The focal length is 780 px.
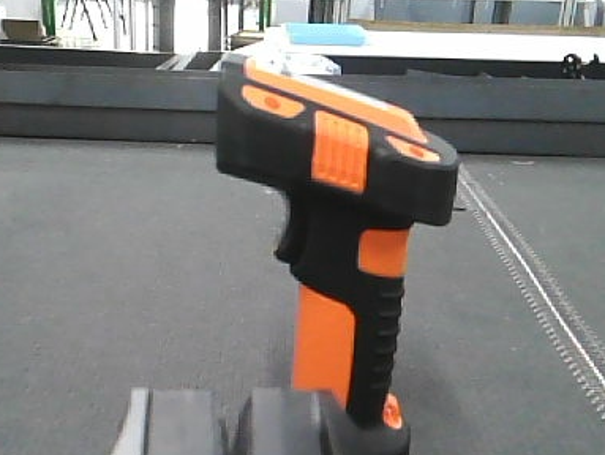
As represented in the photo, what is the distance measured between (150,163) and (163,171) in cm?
3.6

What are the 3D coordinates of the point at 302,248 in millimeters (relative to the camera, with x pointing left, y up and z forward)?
(0, -9, 321)

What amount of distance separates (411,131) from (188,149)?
618 mm

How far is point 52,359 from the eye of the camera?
1.447 ft

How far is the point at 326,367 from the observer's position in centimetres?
33.8

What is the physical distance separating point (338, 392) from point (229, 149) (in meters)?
0.12

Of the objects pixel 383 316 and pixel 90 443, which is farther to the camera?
pixel 90 443

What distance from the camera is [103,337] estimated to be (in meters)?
0.47

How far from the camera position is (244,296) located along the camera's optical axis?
0.53 metres

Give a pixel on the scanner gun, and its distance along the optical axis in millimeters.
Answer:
(348, 198), 294 millimeters

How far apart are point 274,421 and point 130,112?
84.1cm

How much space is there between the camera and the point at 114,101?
900 mm

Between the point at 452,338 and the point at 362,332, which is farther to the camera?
the point at 452,338

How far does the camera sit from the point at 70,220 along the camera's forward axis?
659 millimetres

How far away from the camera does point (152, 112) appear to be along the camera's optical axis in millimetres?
905

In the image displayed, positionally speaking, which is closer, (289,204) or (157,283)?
(289,204)

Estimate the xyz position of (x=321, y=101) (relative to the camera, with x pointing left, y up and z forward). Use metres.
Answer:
(-0.007, 0.047, 0.294)

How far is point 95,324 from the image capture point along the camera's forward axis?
485 mm
